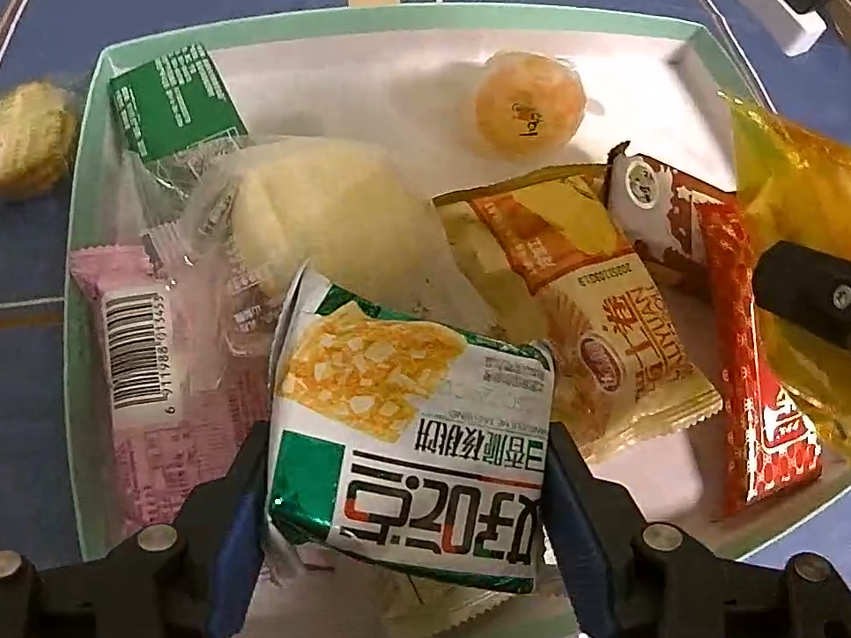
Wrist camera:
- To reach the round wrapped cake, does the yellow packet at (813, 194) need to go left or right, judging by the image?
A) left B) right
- A
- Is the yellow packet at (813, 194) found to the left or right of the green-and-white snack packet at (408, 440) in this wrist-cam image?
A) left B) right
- B
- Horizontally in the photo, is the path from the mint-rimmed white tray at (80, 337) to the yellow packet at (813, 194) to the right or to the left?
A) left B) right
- B
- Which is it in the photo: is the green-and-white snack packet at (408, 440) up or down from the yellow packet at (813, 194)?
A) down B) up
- A
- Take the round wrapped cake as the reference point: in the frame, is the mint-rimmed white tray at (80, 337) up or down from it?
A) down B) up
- A
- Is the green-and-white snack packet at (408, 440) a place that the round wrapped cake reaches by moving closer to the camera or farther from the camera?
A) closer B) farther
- A
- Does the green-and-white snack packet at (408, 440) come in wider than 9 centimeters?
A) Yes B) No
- B
